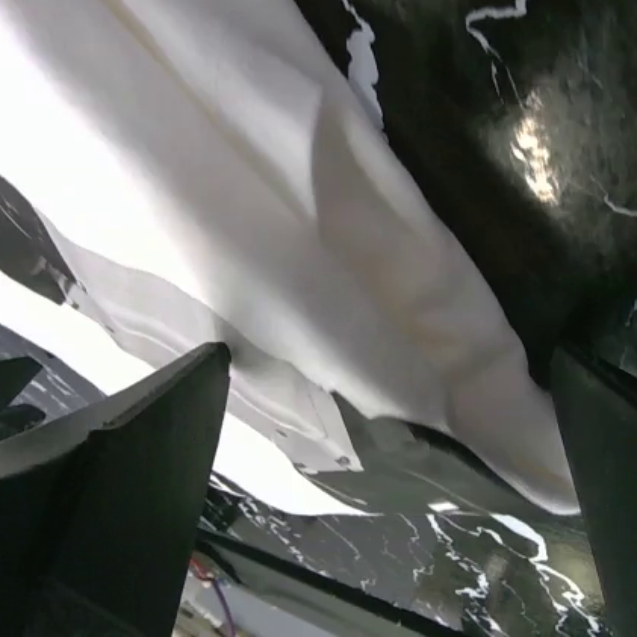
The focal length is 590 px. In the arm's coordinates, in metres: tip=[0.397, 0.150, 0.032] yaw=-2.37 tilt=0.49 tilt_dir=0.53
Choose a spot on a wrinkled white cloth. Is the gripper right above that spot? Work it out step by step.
Wrinkled white cloth: at (124, 58)
Where the gripper would land: (387, 357)
Offset right in the image: about -0.049 m
Offset up in the image: about 0.071 m
Image right, in the arm's axes = (cos(yaw), sin(yaw)) = (cos(-2.37), sin(-2.37)) = (-0.717, -0.697)
Image up, in the arm's axes = (-sin(yaw), cos(yaw)) = (0.697, -0.717)
Move = offset right * image right + offset up * image up = -0.049 * (-0.717, -0.697) + 0.071 * (0.697, -0.717) = (0.085, -0.017) m
Goal = tip + move = (0.397, 0.150) + (0.085, -0.017) = (0.482, 0.133) m
Length of the move = sqrt(0.085^2 + (-0.017)^2) = 0.087 m
Lined up (within 0.02 m)? 0.087 >= 0.02, so no
